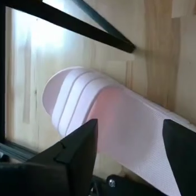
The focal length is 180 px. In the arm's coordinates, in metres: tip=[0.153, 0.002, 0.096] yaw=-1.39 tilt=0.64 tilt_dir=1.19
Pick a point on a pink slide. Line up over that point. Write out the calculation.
Pink slide: pixel (99, 112)
Going straight down, the gripper lands at: (179, 112)
Offset right in the picture: about -0.074 m
Offset up in the picture: about 0.000 m
Picture right, in the arm's axes = (cos(yaw), sin(yaw)) = (cos(-1.39), sin(-1.39)) = (0.180, -0.984)
Picture up, in the arm's axes = (-sin(yaw), cos(yaw)) = (0.984, 0.180)
Move = offset right * picture right + offset up * picture up = -0.074 * (0.180, -0.984) + 0.000 * (0.984, 0.180) = (-0.013, 0.073) m
New position = tip + move = (0.153, 0.002) + (-0.013, 0.073) = (0.140, 0.075) m
Distance to move = sqrt((-0.013)^2 + 0.073^2) = 0.074 m
Already lined up (within 0.02 m)? 0.074 >= 0.02, so no
